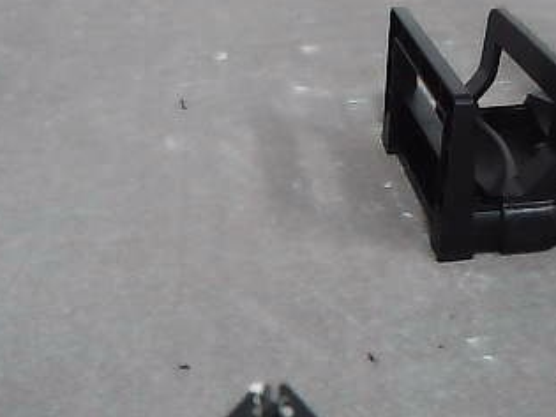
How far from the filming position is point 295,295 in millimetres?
340

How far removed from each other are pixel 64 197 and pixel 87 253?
5.6 centimetres

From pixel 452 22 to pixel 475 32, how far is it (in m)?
0.027

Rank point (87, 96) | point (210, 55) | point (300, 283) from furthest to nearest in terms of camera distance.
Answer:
1. point (210, 55)
2. point (87, 96)
3. point (300, 283)

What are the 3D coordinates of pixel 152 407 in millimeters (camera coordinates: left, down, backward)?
(45, 72, -286)

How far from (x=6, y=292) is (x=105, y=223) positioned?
6.4 centimetres

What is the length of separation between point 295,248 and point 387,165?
94 millimetres

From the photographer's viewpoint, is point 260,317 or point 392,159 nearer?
point 260,317

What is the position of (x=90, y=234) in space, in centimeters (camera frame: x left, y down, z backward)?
(9.0, 1.2, -38.4)

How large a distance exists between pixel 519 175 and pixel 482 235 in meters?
0.039

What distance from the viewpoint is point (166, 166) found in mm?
441

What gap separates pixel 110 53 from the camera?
0.591 metres

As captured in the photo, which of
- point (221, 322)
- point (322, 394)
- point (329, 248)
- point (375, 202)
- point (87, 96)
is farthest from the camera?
point (87, 96)

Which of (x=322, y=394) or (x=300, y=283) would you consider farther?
(x=300, y=283)

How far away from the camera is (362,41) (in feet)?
1.960

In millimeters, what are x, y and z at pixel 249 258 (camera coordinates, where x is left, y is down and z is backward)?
(13, 23, -364)

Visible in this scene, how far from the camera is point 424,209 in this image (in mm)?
396

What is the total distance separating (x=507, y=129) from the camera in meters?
0.430

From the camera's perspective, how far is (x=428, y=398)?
287 mm

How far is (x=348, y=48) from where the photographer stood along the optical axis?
588 millimetres

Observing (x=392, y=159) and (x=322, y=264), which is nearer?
(x=322, y=264)

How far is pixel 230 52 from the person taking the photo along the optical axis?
0.587 m

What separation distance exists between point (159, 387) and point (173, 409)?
0.041ft
